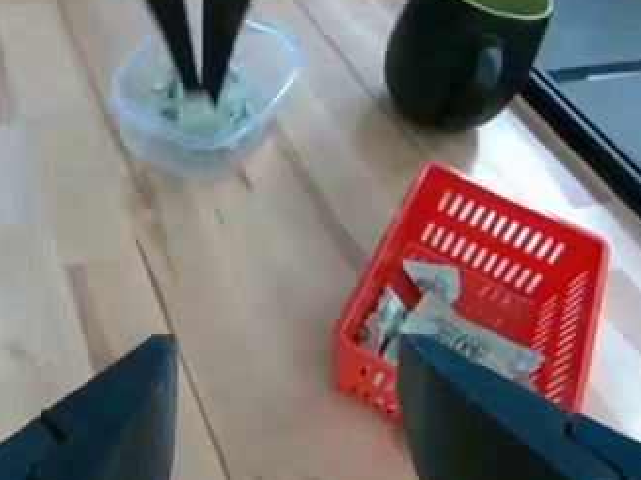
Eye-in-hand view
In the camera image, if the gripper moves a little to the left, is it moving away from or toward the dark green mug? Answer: away from
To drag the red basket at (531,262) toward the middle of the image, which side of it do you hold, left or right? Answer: left
